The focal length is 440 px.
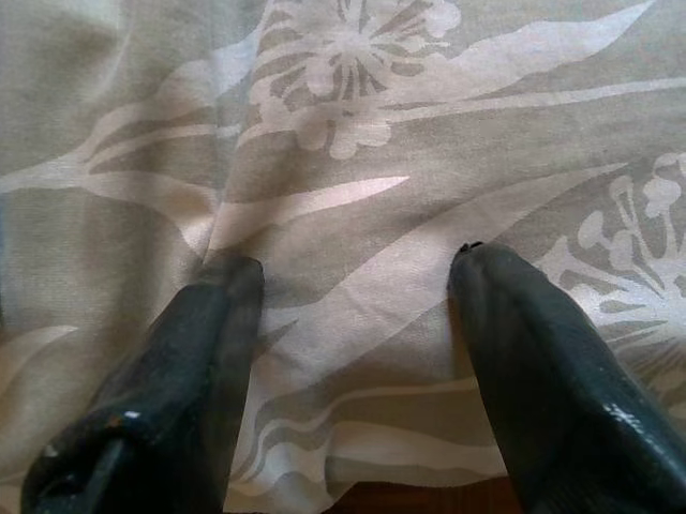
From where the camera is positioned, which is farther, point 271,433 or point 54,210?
point 271,433

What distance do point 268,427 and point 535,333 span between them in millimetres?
80

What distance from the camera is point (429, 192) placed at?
0.340ft

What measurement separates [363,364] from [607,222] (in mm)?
69

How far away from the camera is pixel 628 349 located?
9.7 centimetres

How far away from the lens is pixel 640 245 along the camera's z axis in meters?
0.103

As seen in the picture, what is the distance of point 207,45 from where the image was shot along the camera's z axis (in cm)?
9.9

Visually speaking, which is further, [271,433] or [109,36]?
[271,433]

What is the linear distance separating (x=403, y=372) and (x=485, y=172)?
53mm

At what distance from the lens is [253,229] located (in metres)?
0.106

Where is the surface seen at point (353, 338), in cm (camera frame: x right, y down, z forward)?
(0.3, 2.1, 10.6)

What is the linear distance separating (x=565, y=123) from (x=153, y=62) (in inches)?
3.73

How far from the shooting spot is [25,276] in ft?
0.309

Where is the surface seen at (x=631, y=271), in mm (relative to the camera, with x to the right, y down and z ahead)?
(71, 4, 103)

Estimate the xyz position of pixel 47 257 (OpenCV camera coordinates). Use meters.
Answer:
(-0.065, 0.001, 0.095)

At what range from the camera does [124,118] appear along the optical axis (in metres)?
0.095

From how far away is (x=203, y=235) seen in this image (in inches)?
4.10

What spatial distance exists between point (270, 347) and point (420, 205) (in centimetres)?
5.1

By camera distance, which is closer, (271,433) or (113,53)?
(113,53)

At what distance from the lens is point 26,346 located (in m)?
0.098

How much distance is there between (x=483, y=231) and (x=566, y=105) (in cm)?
3.4
